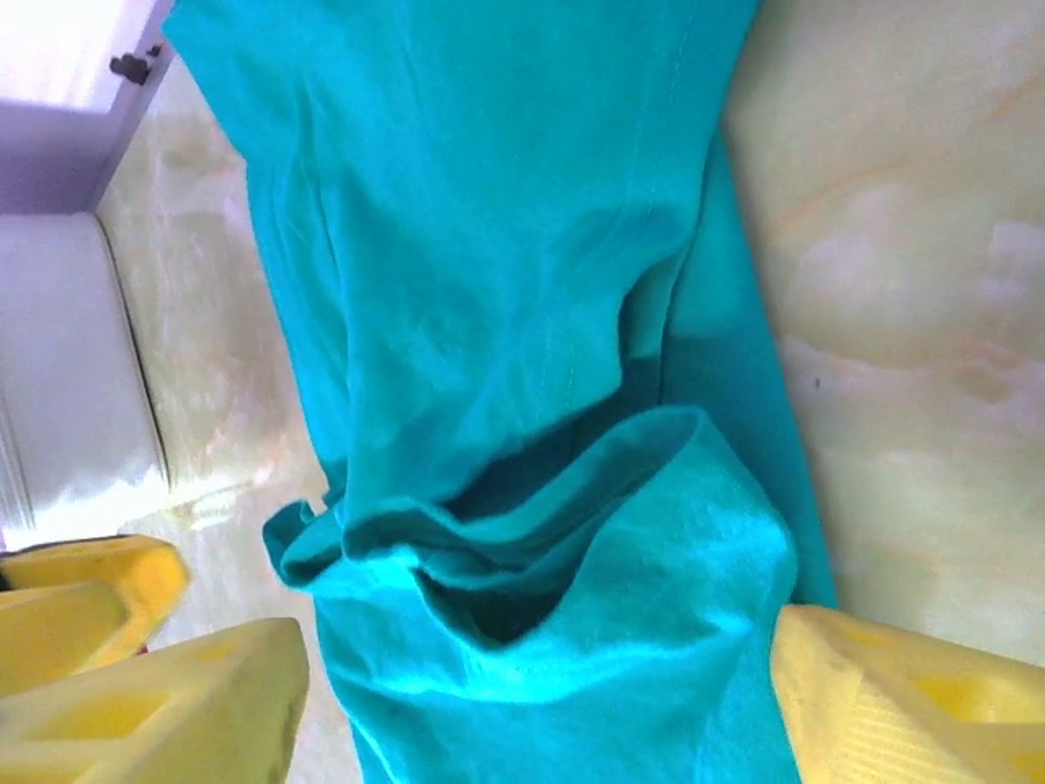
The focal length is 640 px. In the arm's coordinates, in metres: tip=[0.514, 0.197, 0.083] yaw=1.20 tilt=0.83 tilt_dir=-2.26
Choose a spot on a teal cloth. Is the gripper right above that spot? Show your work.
Teal cloth: at (560, 546)
Spot straight below the gripper: (703, 545)
Error right in the picture: about -0.035 m
Error up in the picture: about -0.010 m
Picture right, in the arm's axes = (cos(yaw), sin(yaw)) = (cos(1.20), sin(1.20)) = (0.362, 0.932)
Picture up, in the arm's axes = (-sin(yaw), cos(yaw)) = (-0.932, 0.362)
Move = error right * picture right + error up * picture up = -0.035 * (0.362, 0.932) + (-0.010) * (-0.932, 0.362) = (-0.003, -0.036) m
Goal = tip + move = (0.514, 0.197) + (-0.003, -0.036) = (0.511, 0.161) m
Distance to move = sqrt((-0.003)^2 + (-0.036)^2) = 0.036 m
Lined up (within 0.02 m)? 0.036 >= 0.02, so no
